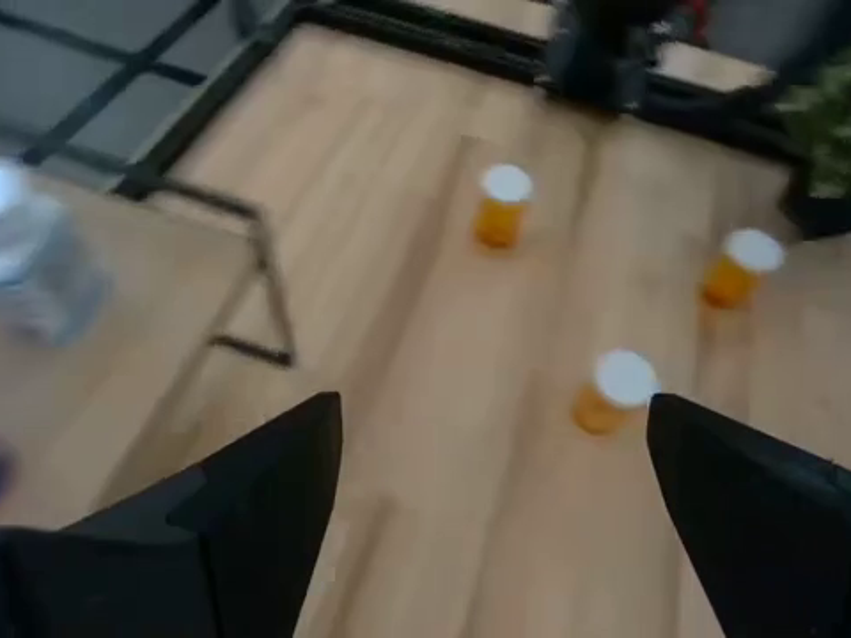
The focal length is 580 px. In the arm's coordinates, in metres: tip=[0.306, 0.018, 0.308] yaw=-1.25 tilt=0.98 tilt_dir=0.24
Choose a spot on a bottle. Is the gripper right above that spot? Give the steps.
Bottle: at (9, 254)
Where the gripper would land: below the picture
Error right in the picture ≈ -0.187 m
Error up in the picture ≈ 0.115 m
Picture right, in the arm's axes = (cos(yaw), sin(yaw)) = (cos(-1.25), sin(-1.25)) = (0.315, -0.949)
Picture up, in the arm's axes = (-sin(yaw), cos(yaw)) = (0.949, 0.315)
Move = error right * picture right + error up * picture up = -0.187 * (0.315, -0.949) + 0.115 * (0.949, 0.315) = (0.050, 0.214) m
New position = tip + move = (0.306, 0.018) + (0.050, 0.214) = (0.356, 0.232) m
Distance to move = sqrt(0.050^2 + 0.214^2) = 0.220 m
Lined up (within 0.02 m)? 0.220 >= 0.02, so no
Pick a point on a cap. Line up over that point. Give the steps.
Cap: at (628, 387)
Where the gripper would land: below the picture
Error right in the picture ≈ 0.143 m
Error up in the picture ≈ 0.156 m
Picture right, in the arm's axes = (cos(yaw), sin(yaw)) = (cos(-1.25), sin(-1.25)) = (0.315, -0.949)
Picture up, in the arm's axes = (-sin(yaw), cos(yaw)) = (0.949, 0.315)
Move = error right * picture right + error up * picture up = 0.143 * (0.315, -0.949) + 0.156 * (0.949, 0.315) = (0.193, -0.087) m
New position = tip + move = (0.306, 0.018) + (0.193, -0.087) = (0.499, -0.069) m
Distance to move = sqrt(0.193^2 + (-0.087)^2) = 0.212 m
Lined up to begin with (within 0.02 m)? 0.212 >= 0.02, so no
